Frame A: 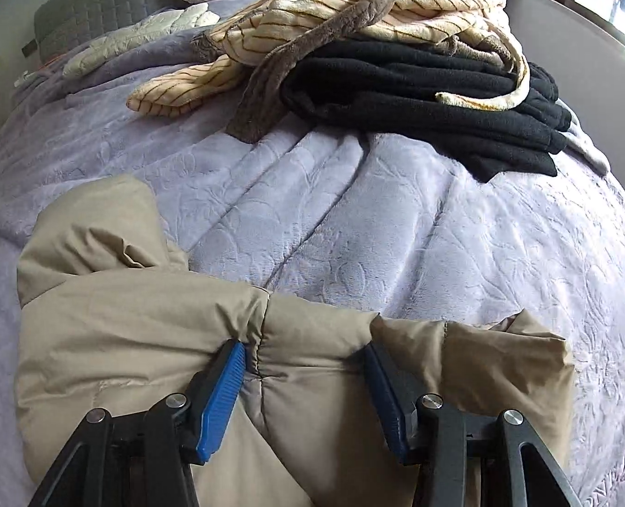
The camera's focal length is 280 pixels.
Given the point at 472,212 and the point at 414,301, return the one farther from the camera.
Looks like the point at 472,212.
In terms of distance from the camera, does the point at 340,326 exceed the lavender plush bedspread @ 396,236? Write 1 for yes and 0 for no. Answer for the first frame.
0
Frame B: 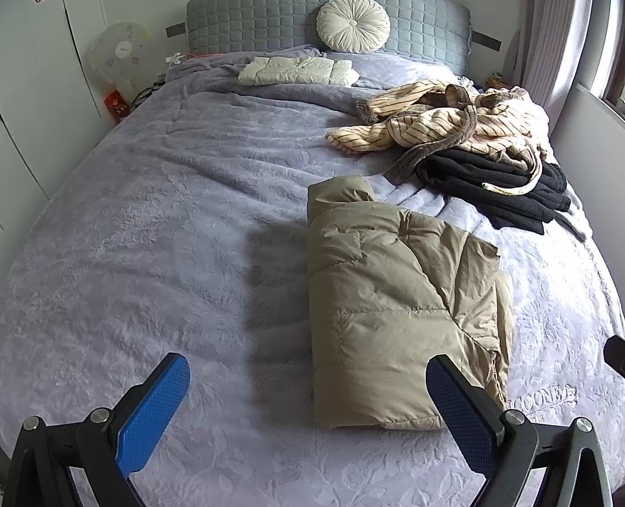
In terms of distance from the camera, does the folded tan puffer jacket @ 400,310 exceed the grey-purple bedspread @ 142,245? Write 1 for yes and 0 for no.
0
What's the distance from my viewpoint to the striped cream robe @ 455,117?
Roughly 53.5 centimeters from the viewpoint.
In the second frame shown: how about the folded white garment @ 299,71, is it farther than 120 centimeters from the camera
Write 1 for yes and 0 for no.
0
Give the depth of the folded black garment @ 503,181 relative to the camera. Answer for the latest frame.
Its depth is about 52.7 centimeters.
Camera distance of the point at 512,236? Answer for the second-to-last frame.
About 21.5 centimeters from the camera.
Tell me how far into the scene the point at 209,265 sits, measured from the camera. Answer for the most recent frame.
Close to 48.3 centimeters.
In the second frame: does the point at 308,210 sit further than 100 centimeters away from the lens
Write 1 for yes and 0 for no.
0
